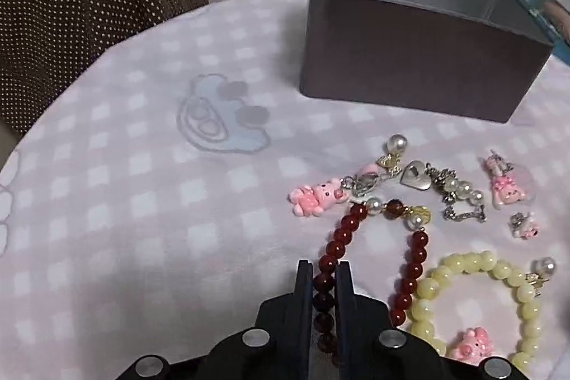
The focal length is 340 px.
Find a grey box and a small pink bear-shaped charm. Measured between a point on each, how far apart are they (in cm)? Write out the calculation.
Grey box: at (401, 28), depth ≈ 15.3 cm
Small pink bear-shaped charm: at (311, 200), depth ≈ 15.2 cm
Gap across the image ≈ 9.4 cm
Depth gap = 15.3 - 15.2 = 0.1 cm
Straight-line distance = sqrt(gap across the image^2 + depth gap^2) = sqrt(9.4^2 + 0.1^2) = 9.4 cm
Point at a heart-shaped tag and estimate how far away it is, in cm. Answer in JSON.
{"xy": [413, 177], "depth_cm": 17.0}
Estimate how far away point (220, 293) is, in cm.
12.7
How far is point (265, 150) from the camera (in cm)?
16.8
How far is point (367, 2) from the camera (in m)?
0.142
